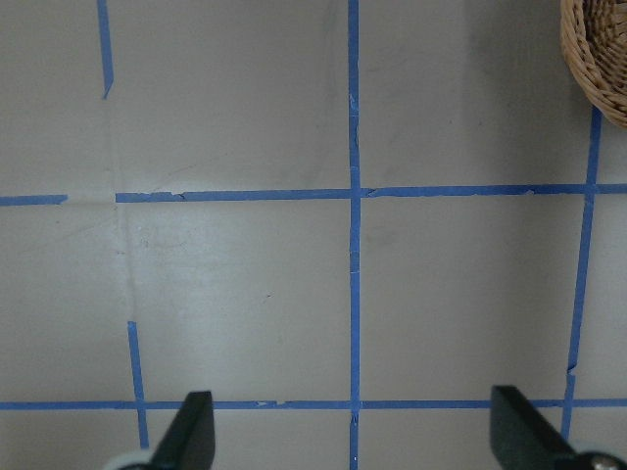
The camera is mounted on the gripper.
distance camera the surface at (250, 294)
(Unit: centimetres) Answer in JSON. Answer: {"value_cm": 48.7}
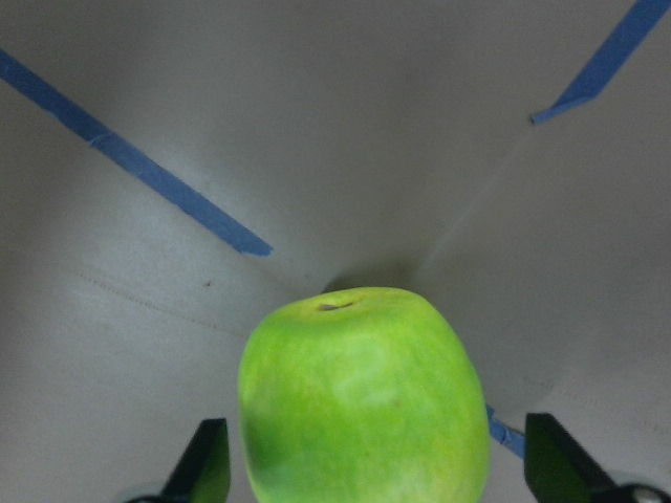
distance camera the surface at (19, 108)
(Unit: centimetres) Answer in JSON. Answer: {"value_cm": 19.7}
